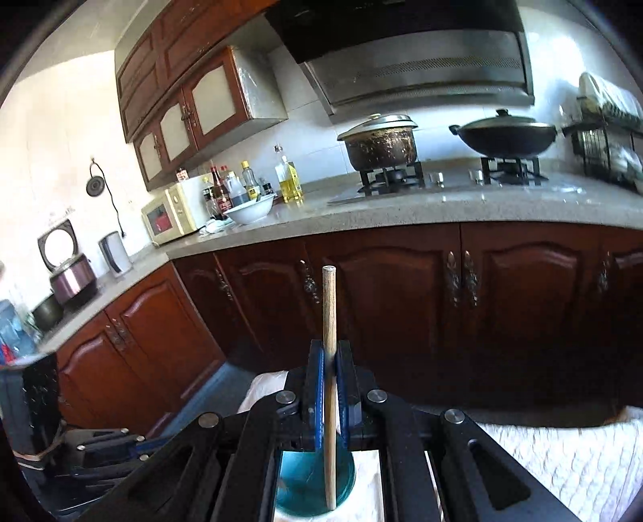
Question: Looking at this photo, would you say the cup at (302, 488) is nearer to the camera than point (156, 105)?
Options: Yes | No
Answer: Yes

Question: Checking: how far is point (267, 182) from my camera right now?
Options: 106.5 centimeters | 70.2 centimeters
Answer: 106.5 centimeters

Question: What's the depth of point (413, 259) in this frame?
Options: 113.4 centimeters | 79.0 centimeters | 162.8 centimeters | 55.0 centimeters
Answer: 55.0 centimeters

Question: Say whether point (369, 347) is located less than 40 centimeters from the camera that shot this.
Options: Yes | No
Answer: No

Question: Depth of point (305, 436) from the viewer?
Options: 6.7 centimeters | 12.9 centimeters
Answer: 6.7 centimeters

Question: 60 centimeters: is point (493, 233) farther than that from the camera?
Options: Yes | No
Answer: No

